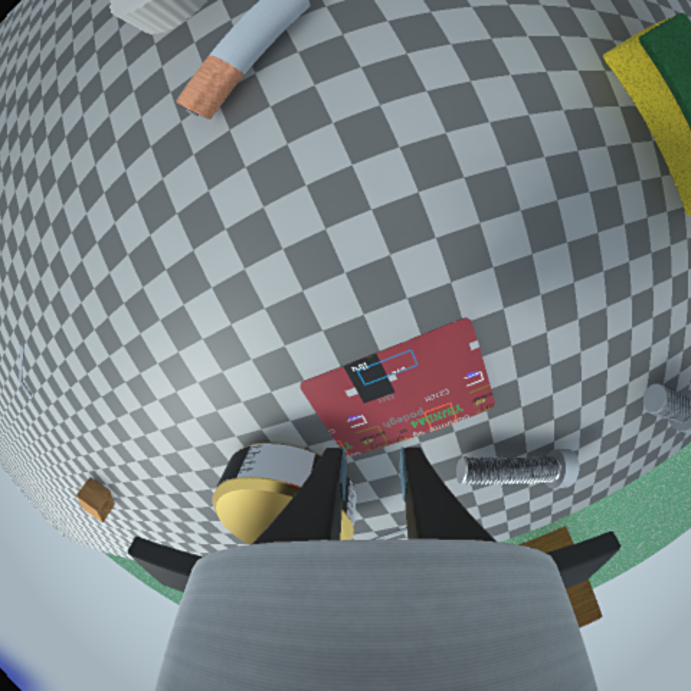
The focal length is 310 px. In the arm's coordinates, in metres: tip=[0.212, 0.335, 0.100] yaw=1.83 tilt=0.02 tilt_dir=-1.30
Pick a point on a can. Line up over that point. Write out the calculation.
Can: pixel (268, 488)
Going straight down, the gripper lands at: (374, 372)
Gap right in the image ≈ -0.052 m
Gap up in the image ≈ -0.047 m
Image right, in the arm's axes = (cos(yaw), sin(yaw)) = (cos(1.83), sin(1.83)) = (-0.256, 0.967)
Image up, in the arm's axes = (-sin(yaw), cos(yaw)) = (-0.967, -0.256)
Move = gap right × image right + gap up × image up = -0.052 × (-0.256, 0.967) + (-0.047) × (-0.967, -0.256) = (0.059, -0.038) m
New position = tip + move = (0.212, 0.335) + (0.059, -0.038) = (0.271, 0.297) m
Distance to move = √(0.059² + (-0.038)²) = 0.070 m
Lined up already (within 0.02 m)? 0.070 ≥ 0.02, so no
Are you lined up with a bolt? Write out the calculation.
Bolt: pixel (520, 470)
Going straight down, the gripper lands at: (374, 372)
Gap right in the image ≈ 0.081 m
Gap up in the image ≈ -0.056 m
Image right, in the arm's axes = (cos(yaw), sin(yaw)) = (cos(1.83), sin(1.83)) = (-0.256, 0.967)
Image up, in the arm's axes = (-sin(yaw), cos(yaw)) = (-0.967, -0.256)
Move = gap right × image right + gap up × image up = 0.081 × (-0.256, 0.967) + (-0.056) × (-0.967, -0.256) = (0.033, 0.093) m
New position = tip + move = (0.212, 0.335) + (0.033, 0.093) = (0.245, 0.428) m
Distance to move = √(0.033² + 0.093²) = 0.099 m
Lined up (within 0.02 m)? 0.099 ≥ 0.02, so no
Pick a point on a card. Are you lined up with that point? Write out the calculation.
Card: pixel (403, 389)
Going straight down, the gripper lands at: (374, 372)
Gap right in the image ≈ 0.014 m
Gap up in the image ≈ -0.010 m
Image right, in the arm's axes = (cos(yaw), sin(yaw)) = (cos(1.83), sin(1.83)) = (-0.256, 0.967)
Image up, in the arm's axes = (-sin(yaw), cos(yaw)) = (-0.967, -0.256)
Move = gap right × image right + gap up × image up = 0.014 × (-0.256, 0.967) + (-0.010) × (-0.967, -0.256) = (0.006, 0.016) m
New position = tip + move = (0.212, 0.335) + (0.006, 0.016) = (0.218, 0.351) m
Distance to move = √(0.006² + 0.016²) = 0.017 m
Lined up (within 0.02 m)? 0.017 < 0.02, so yes
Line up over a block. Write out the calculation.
Block: pixel (95, 500)
Going straight down, the gripper lands at: (374, 372)
Gap right in the image ≈ -0.283 m
Gap up in the image ≈ -0.148 m
Image right, in the arm's axes = (cos(yaw), sin(yaw)) = (cos(1.83), sin(1.83)) = (-0.256, 0.967)
Image up, in the arm's axes = (-sin(yaw), cos(yaw)) = (-0.967, -0.256)
Move = gap right × image right + gap up × image up = -0.283 × (-0.256, 0.967) + (-0.148) × (-0.967, -0.256) = (0.216, -0.236) m
New position = tip + move = (0.212, 0.335) + (0.216, -0.236) = (0.428, 0.099) m
Distance to move = √(0.216² + (-0.236)²) = 0.320 m
Lined up already (within 0.02 m)? 0.320 ≥ 0.02, so no
